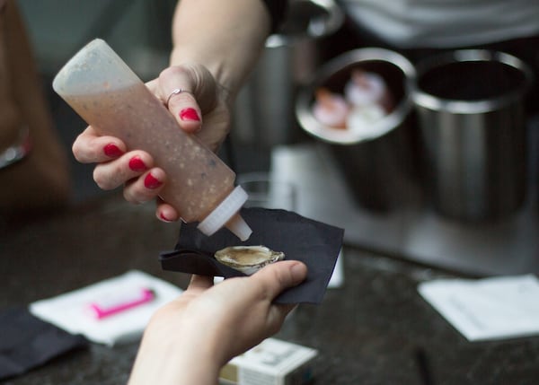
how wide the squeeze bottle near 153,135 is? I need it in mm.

That'd be about 45 mm.

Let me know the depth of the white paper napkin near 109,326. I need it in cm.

Close to 142.6 cm.

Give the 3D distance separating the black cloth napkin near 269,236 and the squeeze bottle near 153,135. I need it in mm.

Close to 146 mm.

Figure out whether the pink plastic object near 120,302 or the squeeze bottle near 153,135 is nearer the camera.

The squeeze bottle.

